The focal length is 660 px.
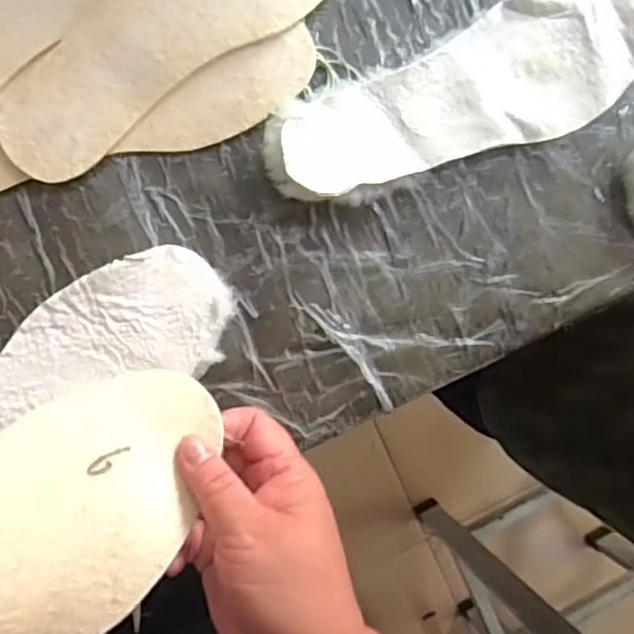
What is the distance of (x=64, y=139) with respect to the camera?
368 millimetres

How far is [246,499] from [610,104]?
1.100ft

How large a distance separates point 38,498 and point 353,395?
0.207m

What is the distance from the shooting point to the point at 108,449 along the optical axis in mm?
312

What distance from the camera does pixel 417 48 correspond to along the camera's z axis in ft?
1.398

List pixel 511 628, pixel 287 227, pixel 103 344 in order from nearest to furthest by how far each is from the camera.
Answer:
1. pixel 103 344
2. pixel 287 227
3. pixel 511 628

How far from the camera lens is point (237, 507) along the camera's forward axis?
1.014 ft

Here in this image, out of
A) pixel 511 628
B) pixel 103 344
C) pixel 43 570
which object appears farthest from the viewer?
pixel 511 628

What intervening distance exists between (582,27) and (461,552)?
941mm

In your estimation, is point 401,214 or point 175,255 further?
point 401,214

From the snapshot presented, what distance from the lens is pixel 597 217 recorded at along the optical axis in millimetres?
471

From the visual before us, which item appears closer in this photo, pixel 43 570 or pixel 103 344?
pixel 43 570

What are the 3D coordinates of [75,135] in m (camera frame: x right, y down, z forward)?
(-0.146, -0.109, 0.369)

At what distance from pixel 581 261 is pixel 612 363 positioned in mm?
266

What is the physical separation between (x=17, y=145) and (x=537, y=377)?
590mm

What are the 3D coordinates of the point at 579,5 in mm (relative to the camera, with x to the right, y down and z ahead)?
(168, -203, 432)

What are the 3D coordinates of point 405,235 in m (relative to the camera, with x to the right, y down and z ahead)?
(0.056, -0.055, 0.440)

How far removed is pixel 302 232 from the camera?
425 millimetres

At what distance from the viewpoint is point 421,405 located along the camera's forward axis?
144.6 centimetres

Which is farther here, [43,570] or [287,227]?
[287,227]

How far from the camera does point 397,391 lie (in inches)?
17.49

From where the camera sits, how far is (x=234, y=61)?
1.286ft

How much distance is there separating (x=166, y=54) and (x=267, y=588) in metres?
0.292
